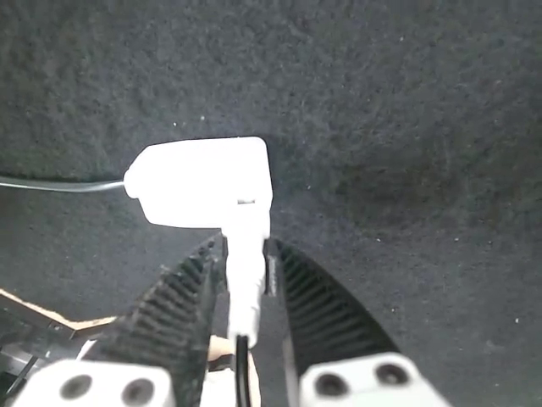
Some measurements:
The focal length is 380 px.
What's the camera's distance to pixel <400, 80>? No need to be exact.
Looks like 12 cm.

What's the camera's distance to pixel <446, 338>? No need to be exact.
Looks like 19 cm.

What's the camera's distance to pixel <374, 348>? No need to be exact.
Looks like 8 cm.

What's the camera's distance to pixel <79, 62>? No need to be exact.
Looks like 13 cm.

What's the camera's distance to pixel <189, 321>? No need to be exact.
Looks like 9 cm.

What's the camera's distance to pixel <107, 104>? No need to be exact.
Looks like 14 cm.

